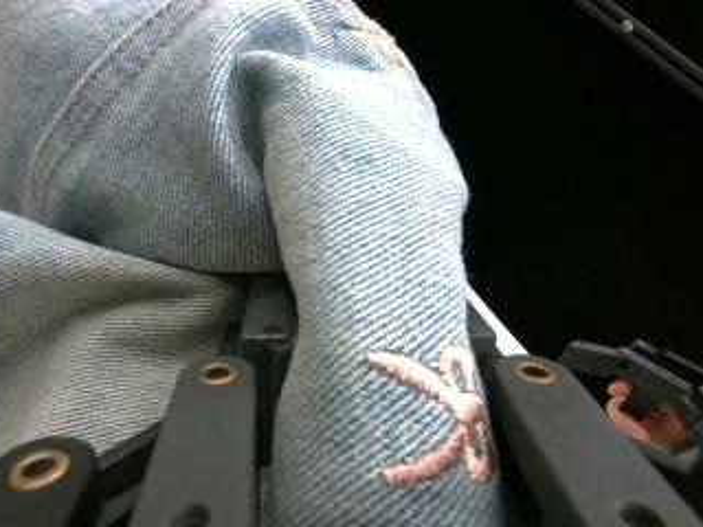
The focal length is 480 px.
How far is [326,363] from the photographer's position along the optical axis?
0.070 meters

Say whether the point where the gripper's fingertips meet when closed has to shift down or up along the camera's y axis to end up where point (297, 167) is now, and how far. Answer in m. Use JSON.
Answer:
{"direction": "up", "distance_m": 0.024}

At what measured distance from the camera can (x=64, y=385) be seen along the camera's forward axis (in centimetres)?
9.2

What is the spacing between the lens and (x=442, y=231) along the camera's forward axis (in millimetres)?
81

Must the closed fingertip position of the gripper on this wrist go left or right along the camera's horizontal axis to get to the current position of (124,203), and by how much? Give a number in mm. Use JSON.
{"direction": "left", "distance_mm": 48}

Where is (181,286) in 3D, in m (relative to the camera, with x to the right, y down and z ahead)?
(-0.036, 0.005, 0.097)

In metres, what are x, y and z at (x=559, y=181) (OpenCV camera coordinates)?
(0.455, -0.182, 1.096)

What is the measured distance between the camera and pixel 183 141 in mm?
92

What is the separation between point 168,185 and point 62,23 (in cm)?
5.2

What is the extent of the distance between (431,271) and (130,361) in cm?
6.3

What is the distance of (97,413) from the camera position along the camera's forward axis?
90 mm

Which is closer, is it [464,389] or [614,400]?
[464,389]

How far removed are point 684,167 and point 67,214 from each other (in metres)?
1.149

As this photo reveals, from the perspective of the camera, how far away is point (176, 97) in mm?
93

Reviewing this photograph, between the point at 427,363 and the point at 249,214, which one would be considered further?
the point at 249,214

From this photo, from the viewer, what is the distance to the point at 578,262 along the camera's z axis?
3.624 ft

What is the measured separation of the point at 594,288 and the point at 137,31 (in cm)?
115.6

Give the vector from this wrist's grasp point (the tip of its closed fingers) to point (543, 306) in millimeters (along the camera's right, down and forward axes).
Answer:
(446, 93, 1044)

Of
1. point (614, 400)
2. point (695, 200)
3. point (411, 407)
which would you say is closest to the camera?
point (411, 407)

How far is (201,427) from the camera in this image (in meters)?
0.061

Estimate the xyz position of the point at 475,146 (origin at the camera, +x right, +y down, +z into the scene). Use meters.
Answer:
(0.294, -0.282, 1.176)

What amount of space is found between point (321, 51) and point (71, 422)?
89 millimetres

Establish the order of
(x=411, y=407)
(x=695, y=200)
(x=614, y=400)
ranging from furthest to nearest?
(x=695, y=200) → (x=614, y=400) → (x=411, y=407)

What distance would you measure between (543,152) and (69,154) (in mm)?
1136

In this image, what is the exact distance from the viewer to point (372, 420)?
6.6 cm

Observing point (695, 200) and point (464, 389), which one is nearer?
point (464, 389)

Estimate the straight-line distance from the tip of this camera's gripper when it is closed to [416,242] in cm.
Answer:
4.0
